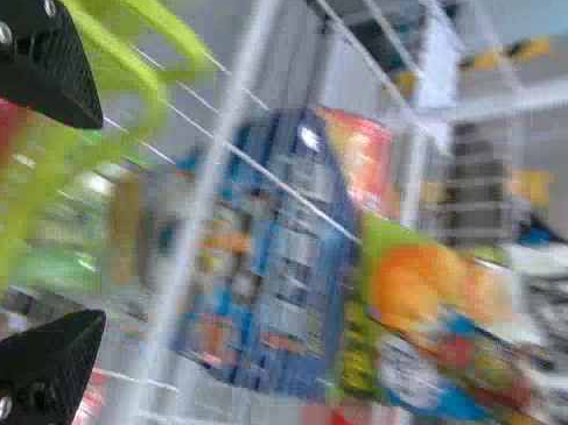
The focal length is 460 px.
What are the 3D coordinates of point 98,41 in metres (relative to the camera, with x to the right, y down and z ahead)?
(-0.069, -0.064, 0.169)

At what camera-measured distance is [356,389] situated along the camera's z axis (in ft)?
1.137

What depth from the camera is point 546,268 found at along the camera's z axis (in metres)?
0.314

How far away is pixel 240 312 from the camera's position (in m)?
0.403

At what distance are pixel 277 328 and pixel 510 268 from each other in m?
0.191

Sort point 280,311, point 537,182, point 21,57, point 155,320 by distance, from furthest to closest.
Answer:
point 537,182 → point 280,311 → point 155,320 → point 21,57

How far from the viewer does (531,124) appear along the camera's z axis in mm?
1577

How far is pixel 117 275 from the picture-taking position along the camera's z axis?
465 mm

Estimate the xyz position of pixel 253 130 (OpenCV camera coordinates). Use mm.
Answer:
(-30, -81, 456)

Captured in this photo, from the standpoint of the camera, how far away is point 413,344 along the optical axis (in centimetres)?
32.4

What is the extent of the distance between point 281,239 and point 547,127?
1463mm

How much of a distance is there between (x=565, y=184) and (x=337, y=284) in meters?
1.441

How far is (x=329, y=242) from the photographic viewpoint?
1.362ft

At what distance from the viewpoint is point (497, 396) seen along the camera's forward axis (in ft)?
1.005

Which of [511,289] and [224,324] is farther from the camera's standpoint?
[224,324]

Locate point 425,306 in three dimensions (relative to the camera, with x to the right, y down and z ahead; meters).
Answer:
(0.099, 0.067, 0.325)

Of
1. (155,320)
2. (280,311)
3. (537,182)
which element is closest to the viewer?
(155,320)

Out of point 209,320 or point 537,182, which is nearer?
point 209,320

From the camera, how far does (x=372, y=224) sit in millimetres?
368

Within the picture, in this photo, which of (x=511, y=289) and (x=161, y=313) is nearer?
(x=161, y=313)

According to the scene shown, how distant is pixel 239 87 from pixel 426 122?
0.275m

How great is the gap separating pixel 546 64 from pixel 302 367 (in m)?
1.806
